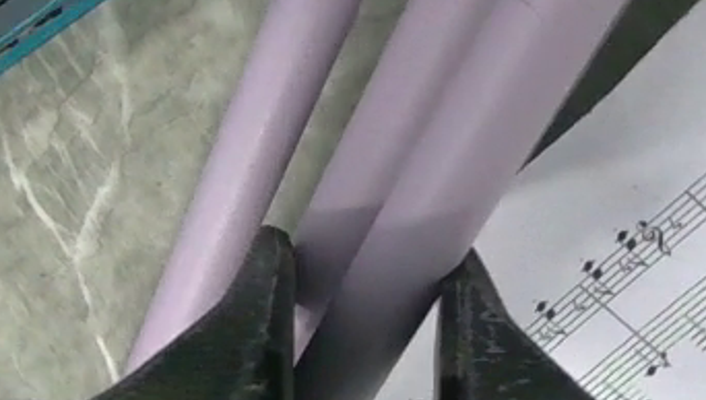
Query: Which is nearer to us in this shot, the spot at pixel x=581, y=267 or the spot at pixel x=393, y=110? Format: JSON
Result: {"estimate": "spot at pixel x=393, y=110"}
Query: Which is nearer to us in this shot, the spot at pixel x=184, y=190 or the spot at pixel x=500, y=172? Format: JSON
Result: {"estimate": "spot at pixel x=500, y=172"}
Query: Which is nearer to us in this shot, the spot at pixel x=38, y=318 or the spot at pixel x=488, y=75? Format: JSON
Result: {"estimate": "spot at pixel x=488, y=75"}
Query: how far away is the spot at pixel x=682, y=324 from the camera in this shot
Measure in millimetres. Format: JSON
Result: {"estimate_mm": 180}
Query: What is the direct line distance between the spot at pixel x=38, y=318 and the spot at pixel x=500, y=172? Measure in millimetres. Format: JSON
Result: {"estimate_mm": 160}
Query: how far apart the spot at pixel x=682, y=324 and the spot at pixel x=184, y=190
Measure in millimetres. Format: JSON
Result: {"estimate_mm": 112}
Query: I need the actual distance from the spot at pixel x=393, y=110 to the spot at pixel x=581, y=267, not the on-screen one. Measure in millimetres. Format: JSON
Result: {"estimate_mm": 76}
